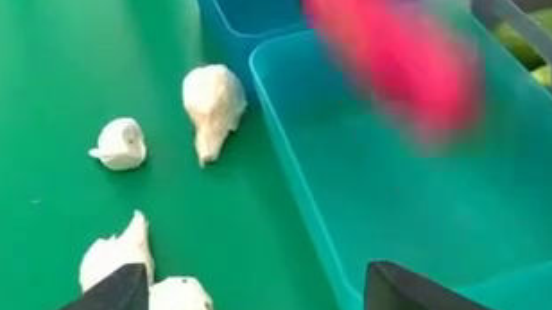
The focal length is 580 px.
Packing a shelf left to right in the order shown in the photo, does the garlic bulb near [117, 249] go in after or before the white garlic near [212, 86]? before
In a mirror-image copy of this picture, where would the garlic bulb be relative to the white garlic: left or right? right
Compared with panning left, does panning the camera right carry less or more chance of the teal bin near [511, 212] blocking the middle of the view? more
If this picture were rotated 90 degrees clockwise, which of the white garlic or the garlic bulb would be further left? the garlic bulb
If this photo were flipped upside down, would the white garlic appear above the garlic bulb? no
